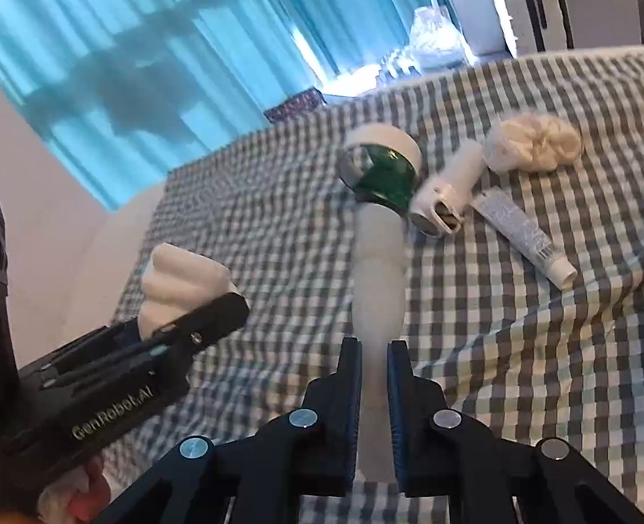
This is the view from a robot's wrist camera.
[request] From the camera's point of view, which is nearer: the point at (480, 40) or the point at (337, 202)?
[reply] the point at (337, 202)
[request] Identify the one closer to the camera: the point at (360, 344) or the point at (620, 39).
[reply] the point at (360, 344)
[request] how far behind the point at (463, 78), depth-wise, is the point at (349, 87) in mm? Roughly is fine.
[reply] around 1517 mm
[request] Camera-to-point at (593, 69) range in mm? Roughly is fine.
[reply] around 264 mm
